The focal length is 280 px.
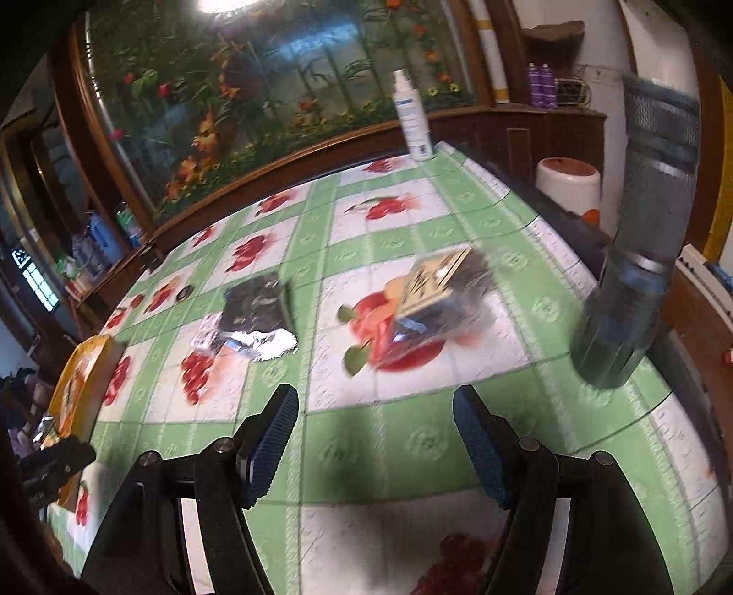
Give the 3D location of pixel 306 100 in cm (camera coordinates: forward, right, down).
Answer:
(92.0, -29.0, -91.4)

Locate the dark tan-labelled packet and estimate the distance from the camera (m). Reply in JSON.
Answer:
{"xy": [439, 288], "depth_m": 0.149}

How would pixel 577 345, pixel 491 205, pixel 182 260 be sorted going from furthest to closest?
pixel 182 260 > pixel 491 205 > pixel 577 345

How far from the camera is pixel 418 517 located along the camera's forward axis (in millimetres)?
107

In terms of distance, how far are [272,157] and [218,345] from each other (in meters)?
1.140

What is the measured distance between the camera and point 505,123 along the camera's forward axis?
0.910 meters

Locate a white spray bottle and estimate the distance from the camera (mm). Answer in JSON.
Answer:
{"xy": [412, 119], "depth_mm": 381}

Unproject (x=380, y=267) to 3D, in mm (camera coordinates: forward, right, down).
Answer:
(248, 5, -43)

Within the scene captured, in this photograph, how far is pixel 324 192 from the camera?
438mm

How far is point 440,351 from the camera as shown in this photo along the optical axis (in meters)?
0.170

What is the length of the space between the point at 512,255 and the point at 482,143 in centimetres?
113.5

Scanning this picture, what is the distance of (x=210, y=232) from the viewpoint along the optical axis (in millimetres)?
526

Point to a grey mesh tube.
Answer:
[642, 247]

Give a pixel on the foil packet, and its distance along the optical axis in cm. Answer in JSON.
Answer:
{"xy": [258, 315], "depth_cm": 21.8}

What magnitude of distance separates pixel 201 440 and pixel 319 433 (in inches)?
4.06

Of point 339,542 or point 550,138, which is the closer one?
point 339,542

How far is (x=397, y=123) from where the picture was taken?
95.2cm

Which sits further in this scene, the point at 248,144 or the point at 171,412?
the point at 248,144

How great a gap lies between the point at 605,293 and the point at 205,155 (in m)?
1.431

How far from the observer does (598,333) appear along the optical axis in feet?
0.334

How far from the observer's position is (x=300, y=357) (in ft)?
0.658
